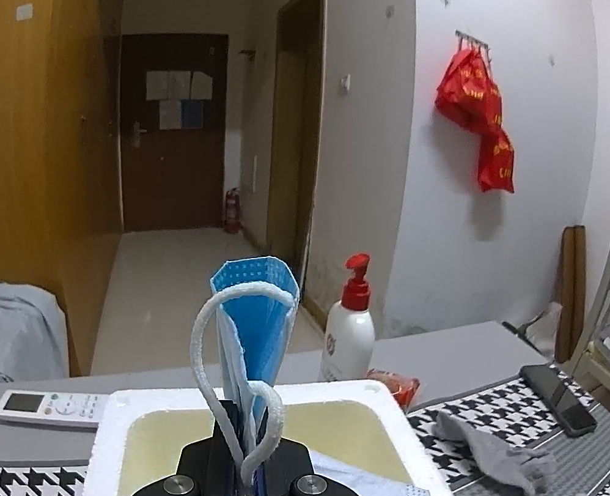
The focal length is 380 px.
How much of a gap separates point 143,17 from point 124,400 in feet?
12.944

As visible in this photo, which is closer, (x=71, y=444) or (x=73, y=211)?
(x=71, y=444)

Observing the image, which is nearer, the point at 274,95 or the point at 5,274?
the point at 5,274

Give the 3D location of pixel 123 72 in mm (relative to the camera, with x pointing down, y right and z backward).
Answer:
(-1791, -1645, -3084)

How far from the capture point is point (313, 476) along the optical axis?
0.076 m

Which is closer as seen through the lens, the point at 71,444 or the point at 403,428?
the point at 403,428

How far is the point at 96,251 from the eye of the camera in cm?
193.6

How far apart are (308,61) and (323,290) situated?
4.870 feet

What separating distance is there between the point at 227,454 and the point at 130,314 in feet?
7.338

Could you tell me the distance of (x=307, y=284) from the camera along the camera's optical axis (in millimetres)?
2331

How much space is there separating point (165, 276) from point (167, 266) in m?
0.191

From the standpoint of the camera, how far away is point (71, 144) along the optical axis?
1.361 meters

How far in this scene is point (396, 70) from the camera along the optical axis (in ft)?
4.582

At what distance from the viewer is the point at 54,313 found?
1081 mm

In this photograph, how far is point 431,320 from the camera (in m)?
1.716

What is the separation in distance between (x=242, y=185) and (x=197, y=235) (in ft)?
2.221

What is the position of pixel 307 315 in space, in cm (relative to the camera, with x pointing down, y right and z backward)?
(40.6, 1.9, -224.6)

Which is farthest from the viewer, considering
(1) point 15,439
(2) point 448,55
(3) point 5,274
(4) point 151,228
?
(4) point 151,228

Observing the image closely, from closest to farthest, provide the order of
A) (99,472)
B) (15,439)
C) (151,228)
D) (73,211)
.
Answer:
(99,472) < (15,439) < (73,211) < (151,228)

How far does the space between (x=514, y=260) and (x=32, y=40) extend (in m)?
2.332

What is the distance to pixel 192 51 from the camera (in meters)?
3.273

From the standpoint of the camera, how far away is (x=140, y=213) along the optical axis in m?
3.571

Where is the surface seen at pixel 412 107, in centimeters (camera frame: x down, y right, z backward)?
(-54.4, 42.4, -134.2)
